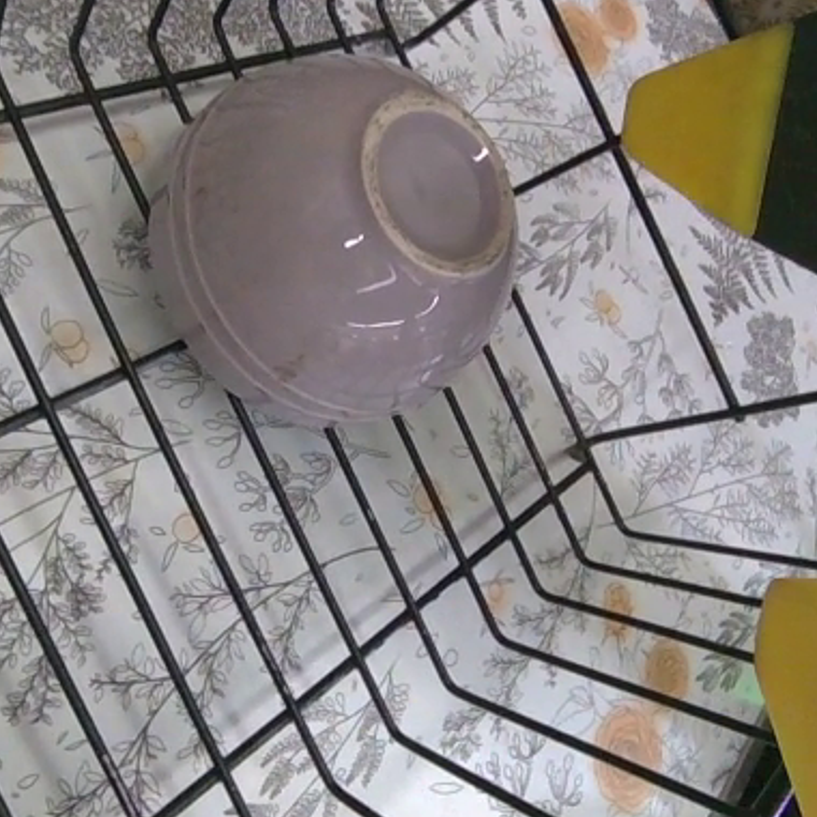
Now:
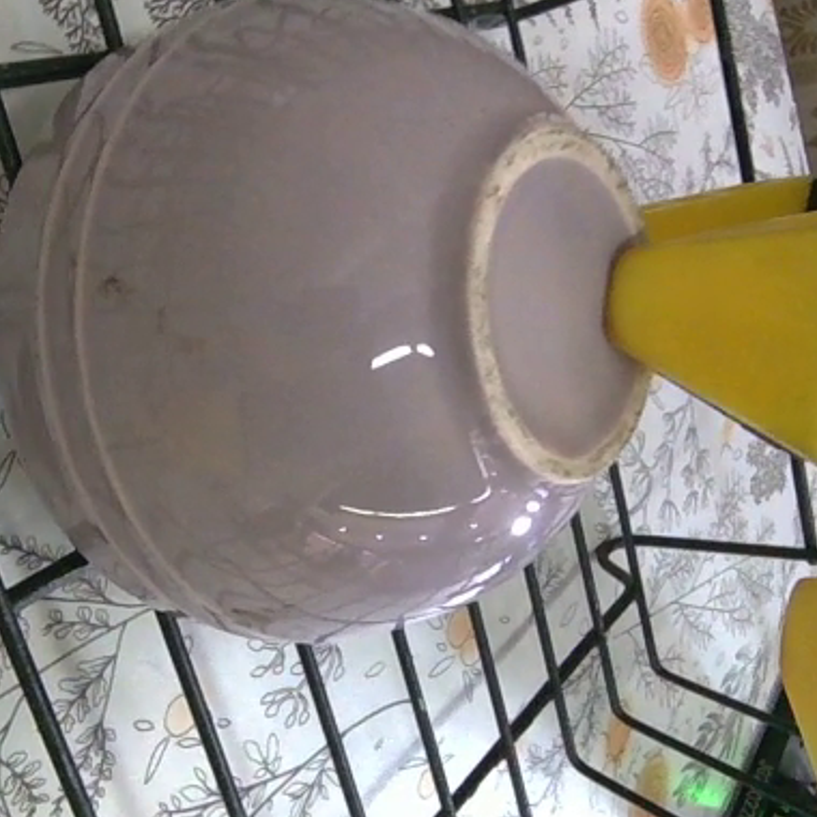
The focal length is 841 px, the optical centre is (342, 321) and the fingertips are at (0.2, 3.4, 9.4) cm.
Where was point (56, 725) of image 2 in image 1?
[102, 512]
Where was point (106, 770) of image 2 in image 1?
[133, 556]
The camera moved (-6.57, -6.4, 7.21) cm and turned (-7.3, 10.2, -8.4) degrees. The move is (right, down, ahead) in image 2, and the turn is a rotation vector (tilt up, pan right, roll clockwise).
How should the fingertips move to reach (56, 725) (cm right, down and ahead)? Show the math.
Same point in image 1: (102, 512)
Lens distortion: small
With the camera's turn undone = (102, 512) rotated by (7.3, -10.2, 8.4) degrees = (-83, 362)
Parallax in y = 362 - 725 = -363 px
Pixels from centre = 362 - 321 = 41 px
Depth = (focal length · move down - pixels from centre · move ahead) / parallax = (841 · (-6.4) - 41 · 7.21) / (-363) = (-5382.4 - 295.61) / (-363) = -5678.01 / (-363) = 15.6 cm
Right of the camera = (x - centre x) · depth / focal length = (56 - 342) · 15.6 / 841 = -5.3 cm
Down from the camera = (y - centre y) · depth / focal length = (725 - 321) · 15.6 / 841 = 7.5 cm
Offset = (right, down, depth) - fingertips = (-5.3, 7.5, 15.6) - (0.2, 3.4, 9.4) = (-5.5, 4.1, 6.2) cm
Between the fingers? no
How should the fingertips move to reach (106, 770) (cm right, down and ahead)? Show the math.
Same point in image 1: (133, 556)
Lens distortion: small
With the camera's turn undone = (133, 556) rotated by (7.3, -10.2, 8.4) degrees = (-54, 410)
Parallax in y = 410 - 770 = -360 px
Pixels from centre = 410 - 321 = 89 px
Depth = (focal length · move down - pixels from centre · move ahead) / parallax = (841 · (-6.4) - 89 · 7.21) / (-360) = (-5382.4 - 641.69) / (-360) = -6024.09 / (-360) = 16.7 cm
Right of the camera = (x - centre x) · depth / focal length = (106 - 342) · 16.7 / 841 = -4.7 cm
Down from the camera = (y - centre y) · depth / focal length = (770 - 321) · 16.7 / 841 = 8.9 cm
Offset = (right, down, depth) - fingertips = (-4.7, 8.9, 16.7) - (0.2, 3.4, 9.4) = (-4.9, 5.5, 7.3) cm
Between the fingers? no
